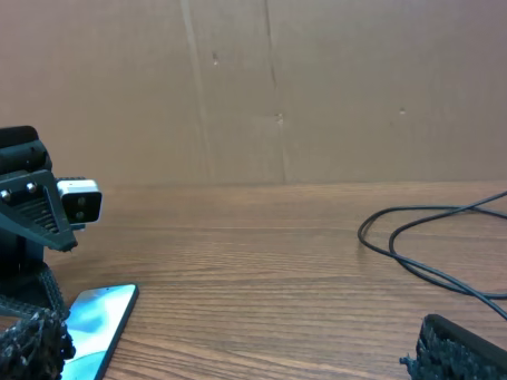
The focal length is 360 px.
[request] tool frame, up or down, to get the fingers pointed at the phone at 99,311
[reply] down
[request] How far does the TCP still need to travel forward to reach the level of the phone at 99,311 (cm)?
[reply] roughly 23.6 cm
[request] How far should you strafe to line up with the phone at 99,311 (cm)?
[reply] 16.1 cm left
